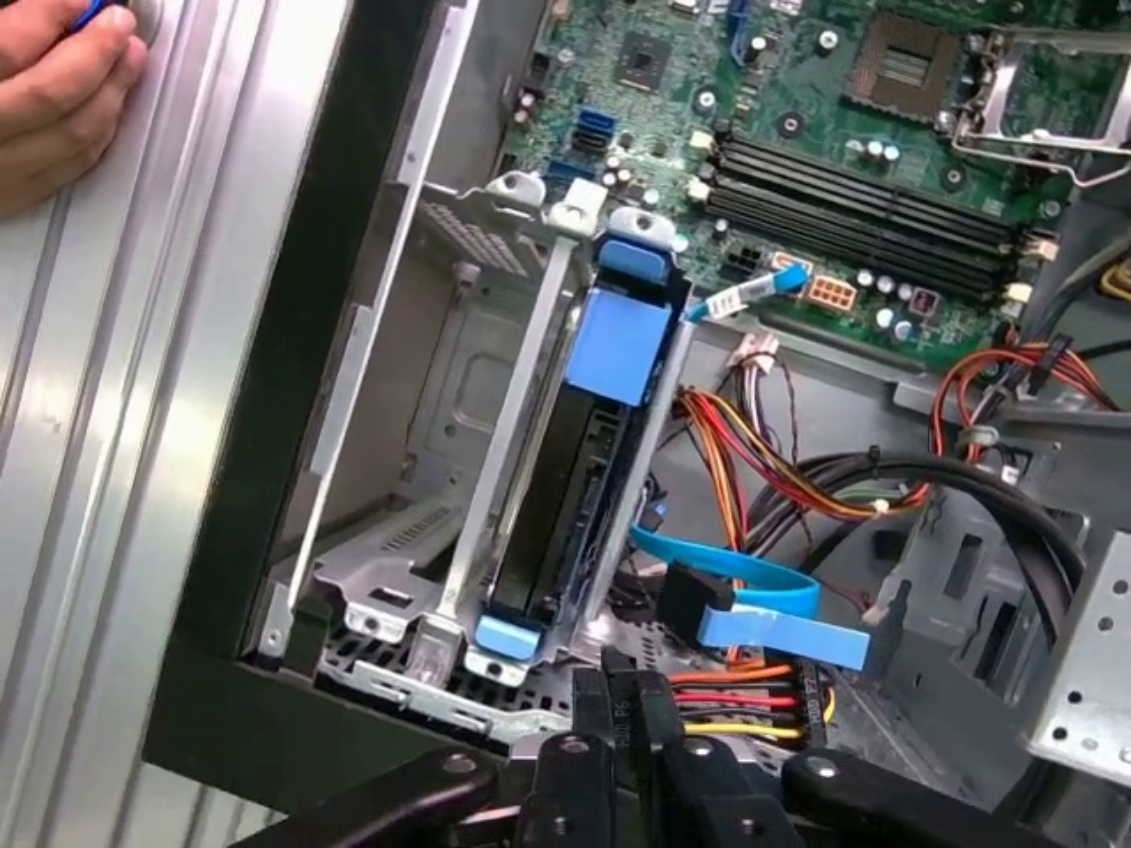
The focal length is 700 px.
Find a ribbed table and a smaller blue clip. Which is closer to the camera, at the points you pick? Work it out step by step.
Ribbed table: at (108, 529), depth ≈ 36.6 cm
Smaller blue clip: at (502, 631), depth ≈ 18.5 cm
Depths: 18.5 < 36.6
Closer: smaller blue clip
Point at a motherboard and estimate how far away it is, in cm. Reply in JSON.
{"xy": [849, 142], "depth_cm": 30.8}
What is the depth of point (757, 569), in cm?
21.6
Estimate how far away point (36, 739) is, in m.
0.376
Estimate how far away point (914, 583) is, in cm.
27.8
